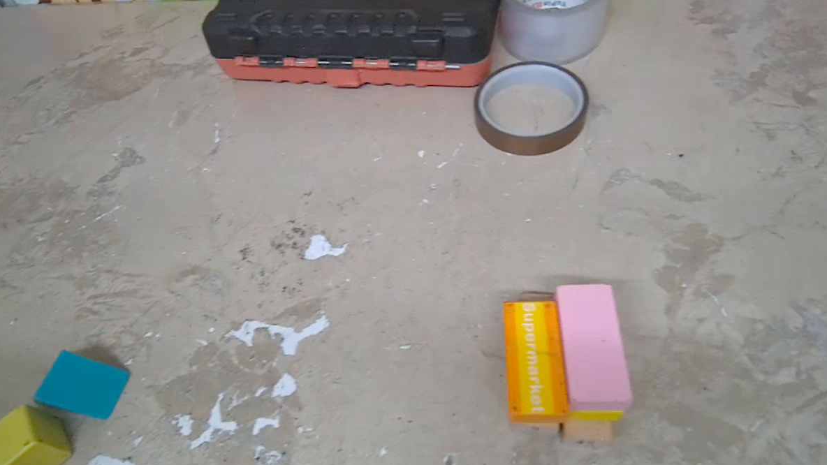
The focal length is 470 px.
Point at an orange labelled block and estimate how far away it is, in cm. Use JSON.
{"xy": [538, 385], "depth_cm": 23.3}
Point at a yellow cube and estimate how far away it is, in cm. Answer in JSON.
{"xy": [25, 447], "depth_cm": 26.3}
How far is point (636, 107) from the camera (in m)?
0.388
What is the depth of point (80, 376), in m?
0.295
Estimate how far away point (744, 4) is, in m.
0.445
